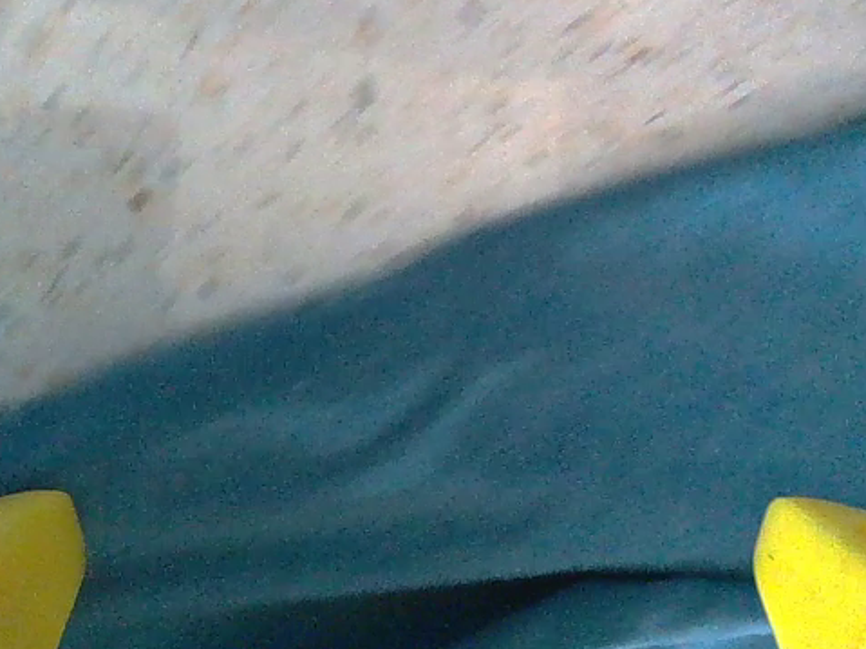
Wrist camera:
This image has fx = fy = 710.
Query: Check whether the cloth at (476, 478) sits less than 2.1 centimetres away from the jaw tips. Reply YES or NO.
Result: NO
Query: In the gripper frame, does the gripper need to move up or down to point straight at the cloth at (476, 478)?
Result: down
